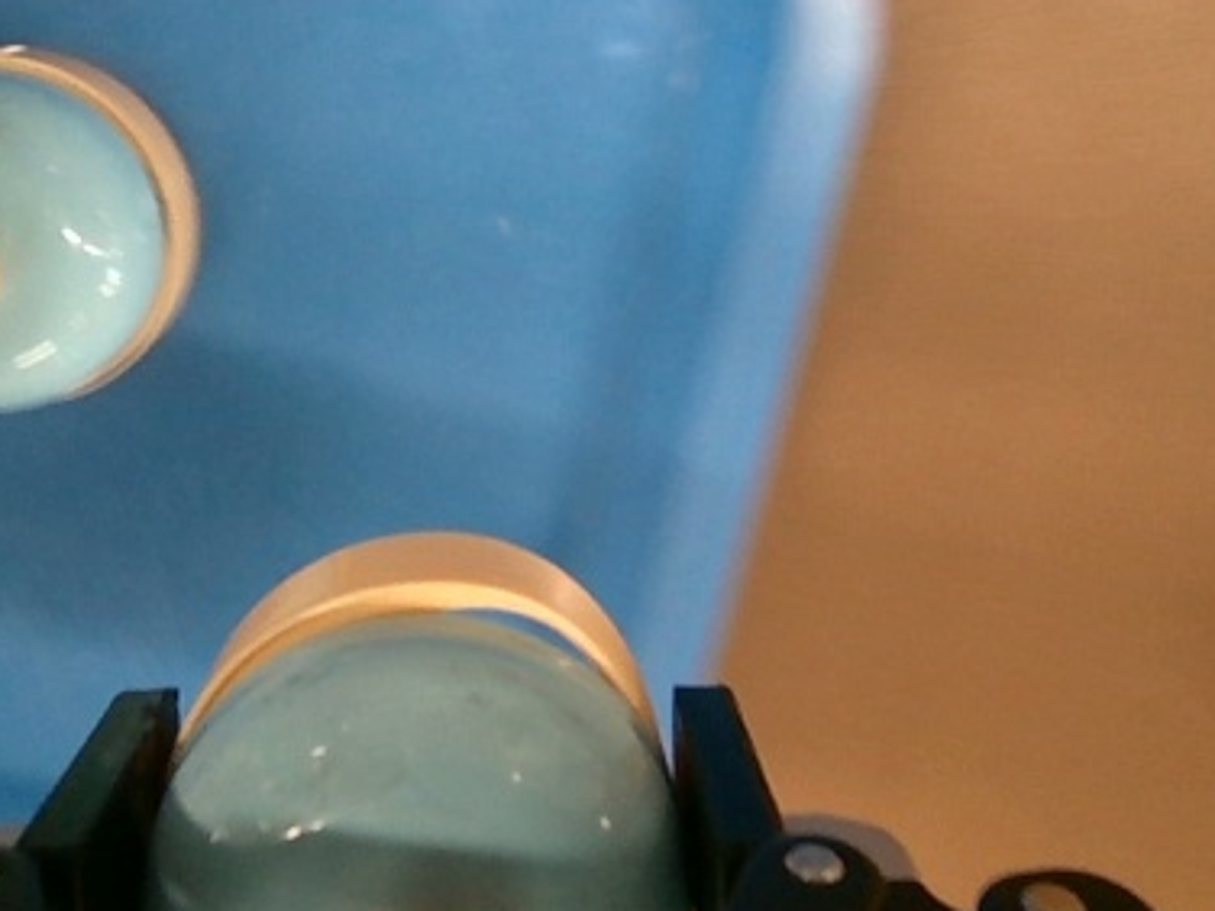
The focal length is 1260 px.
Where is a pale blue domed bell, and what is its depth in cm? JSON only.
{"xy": [421, 831], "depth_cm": 11.5}
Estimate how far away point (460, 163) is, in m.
0.232
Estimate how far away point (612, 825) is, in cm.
12.2
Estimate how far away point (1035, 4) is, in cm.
22.9
